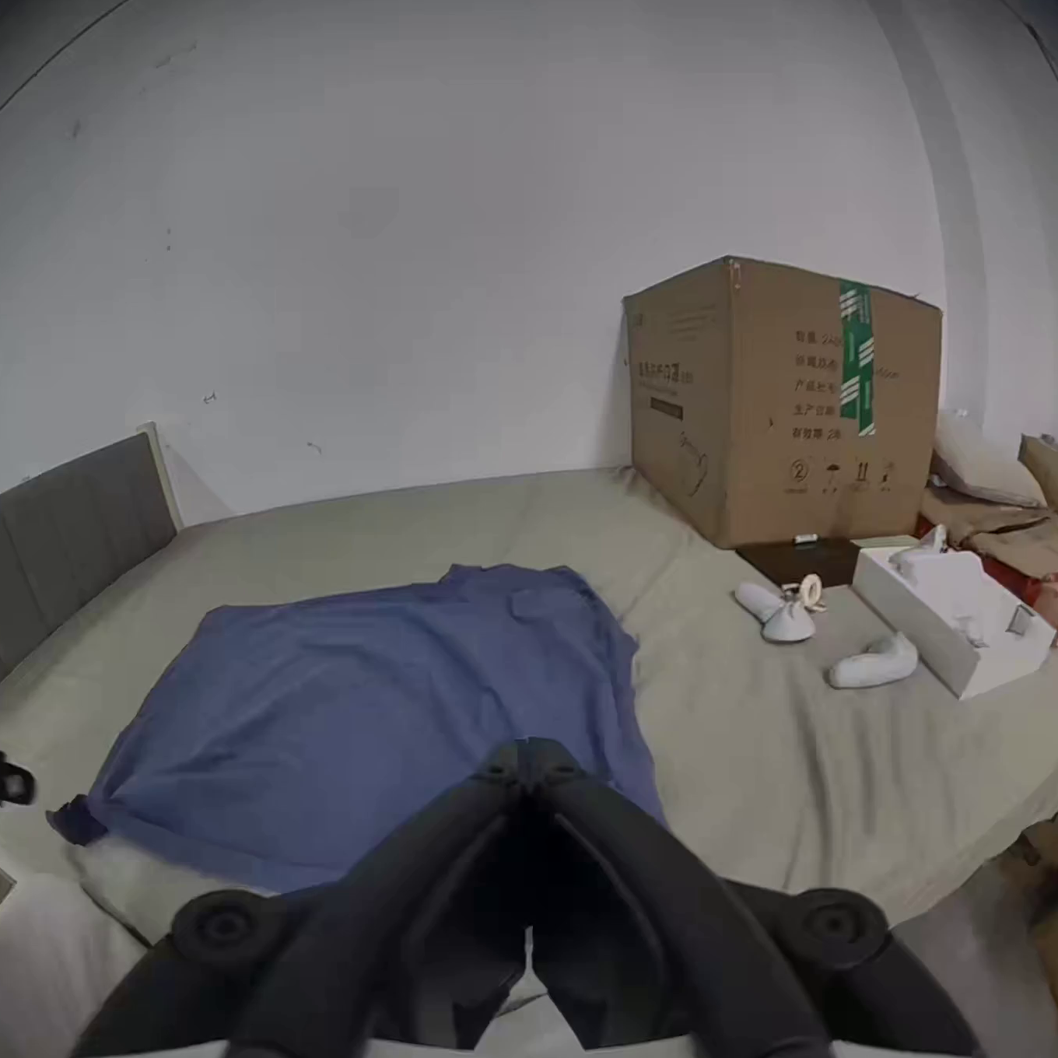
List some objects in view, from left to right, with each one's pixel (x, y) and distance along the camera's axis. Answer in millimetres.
1. blue shirt: [282, 744]; 396 mm
2. large cardboard box: [771, 403]; 616 mm
3. white plastic device: [784, 617]; 481 mm

